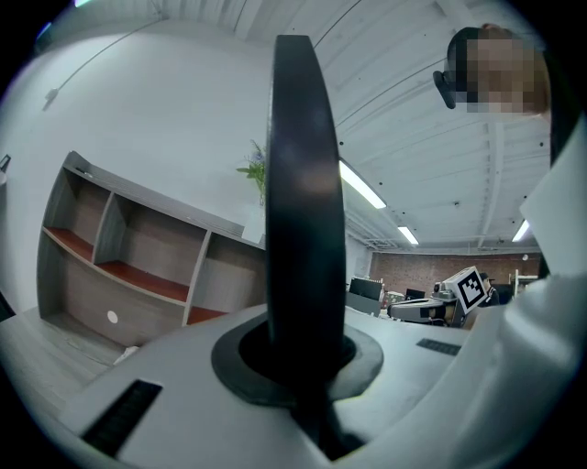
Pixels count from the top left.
**Question:** Range to the spot at x=367, y=135?
**Answer:** About 1.36 meters

**Question:** Range to the spot at x=419, y=211?
**Answer:** About 2.25 meters

**Question:** Range to the spot at x=418, y=262?
**Answer:** About 3.51 meters

**Question:** Range to the spot at x=179, y=313?
**Answer:** About 0.34 meters

**Question:** Range to the spot at x=225, y=135?
**Answer:** About 0.47 meters

**Question:** Range to the spot at x=187, y=237?
**Answer:** About 0.41 meters

**Question:** What's the range from the camera to the spot at x=349, y=159?
**Answer:** About 1.83 meters

**Question:** How far apart, point to point, are the spot at x=367, y=135 and the spot at x=418, y=262?
**Answer:** About 4.34 meters

